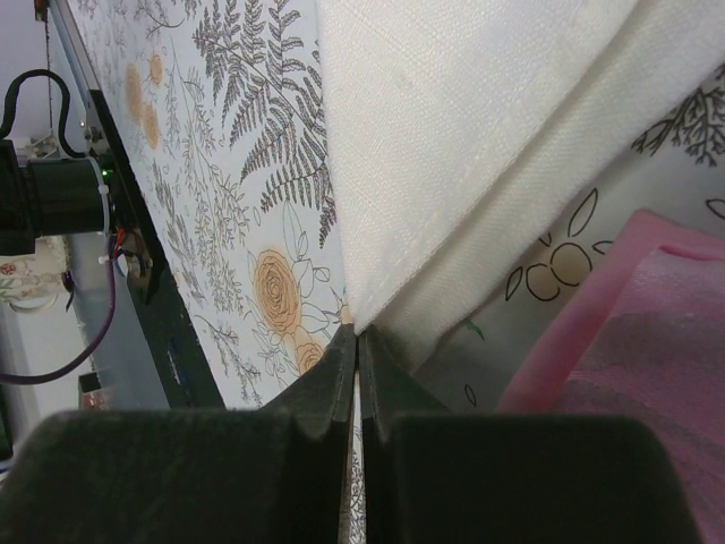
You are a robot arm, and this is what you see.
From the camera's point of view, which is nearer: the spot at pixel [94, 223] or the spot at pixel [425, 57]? the spot at pixel [425, 57]
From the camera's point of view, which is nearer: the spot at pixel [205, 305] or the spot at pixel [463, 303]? the spot at pixel [463, 303]
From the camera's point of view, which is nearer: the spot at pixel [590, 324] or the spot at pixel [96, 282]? the spot at pixel [590, 324]
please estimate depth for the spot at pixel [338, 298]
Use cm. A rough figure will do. 17cm
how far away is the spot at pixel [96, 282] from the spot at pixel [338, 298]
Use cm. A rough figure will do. 52cm
